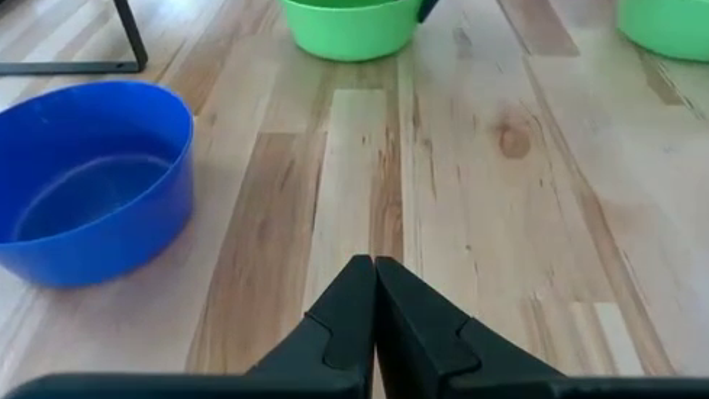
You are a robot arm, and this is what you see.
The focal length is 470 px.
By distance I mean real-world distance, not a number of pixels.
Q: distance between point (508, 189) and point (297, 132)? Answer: 12.5 cm
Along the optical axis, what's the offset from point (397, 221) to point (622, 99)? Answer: 6.6 cm
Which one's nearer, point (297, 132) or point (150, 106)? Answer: Point (150, 106)
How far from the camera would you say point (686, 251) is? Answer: 21.2 cm
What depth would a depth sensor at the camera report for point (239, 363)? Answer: 18.0 cm
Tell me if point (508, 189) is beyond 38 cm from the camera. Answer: No
